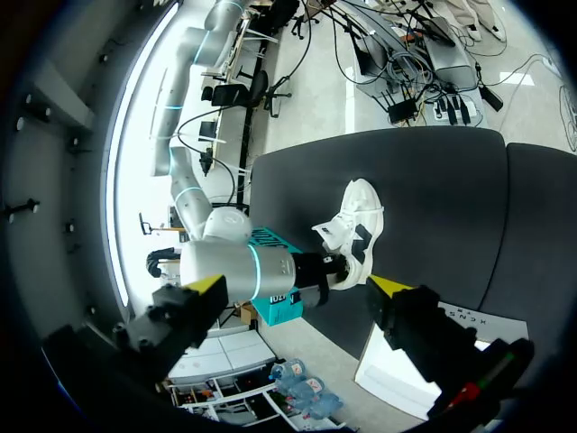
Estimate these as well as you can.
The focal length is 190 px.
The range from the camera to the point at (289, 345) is 2198 millimetres.
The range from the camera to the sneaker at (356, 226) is 428 millimetres.
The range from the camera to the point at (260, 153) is 2946 millimetres.
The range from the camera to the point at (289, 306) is 661 millimetres.
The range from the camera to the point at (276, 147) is 2484 millimetres.
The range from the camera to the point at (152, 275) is 2024 millimetres.
